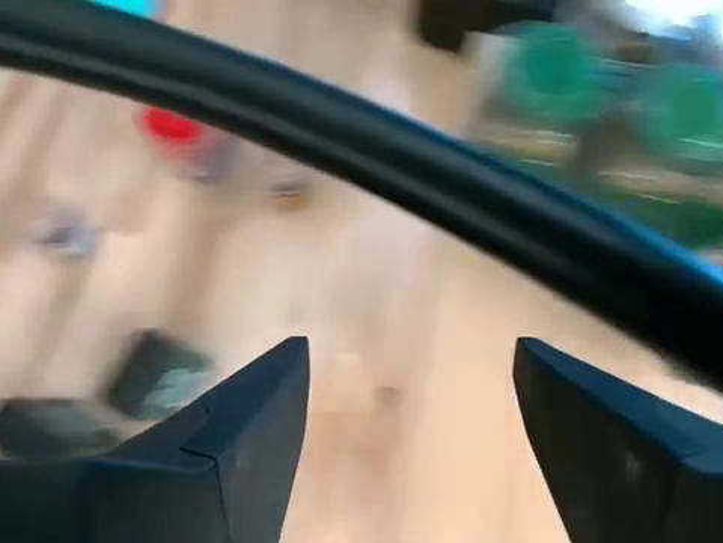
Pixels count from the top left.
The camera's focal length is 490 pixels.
Prompt: At what distance from the camera does point (252,427) appear (centimeters)?
Response: It's about 6.8 cm away.

Prompt: Let me know the depth of point (669,195). [centimeters]
Response: I'd say 21.3 cm.

Prompt: Which is further into the scene, point (125,362) or point (204,249)?
Response: Point (204,249) sits farther back.

